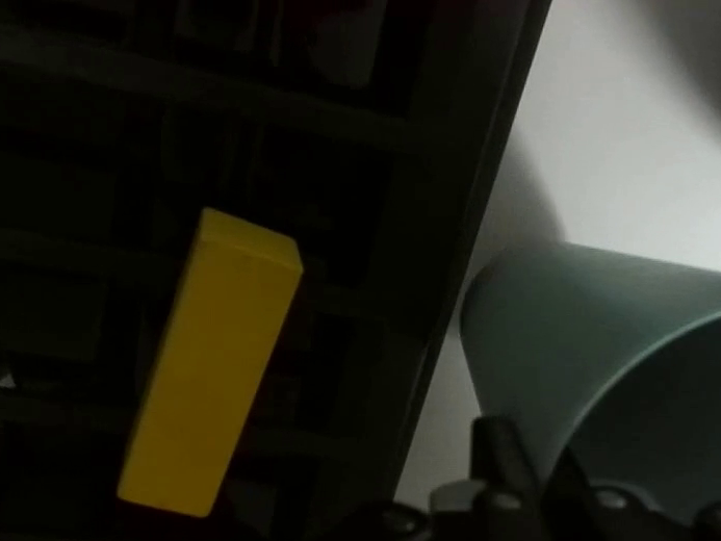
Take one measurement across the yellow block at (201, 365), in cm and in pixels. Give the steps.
Actual size ≈ 2.7 cm
Edge pixels: (158, 352), (259, 384)
Apparent size = √((259 - 158)² + (384 - 352)²) = 106 px
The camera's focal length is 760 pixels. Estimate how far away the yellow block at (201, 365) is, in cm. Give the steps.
Depth = focal length · actual size / apparent size = 760 · 2.7 / 106 = 19.4 cm
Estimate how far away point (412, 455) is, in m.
0.301
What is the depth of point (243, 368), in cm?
19.9
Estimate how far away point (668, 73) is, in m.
0.248
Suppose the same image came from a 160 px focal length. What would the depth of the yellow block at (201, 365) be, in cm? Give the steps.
Depth = focal length · actual size / apparent size = 160 · 2.7 / 106 = 4.1 cm
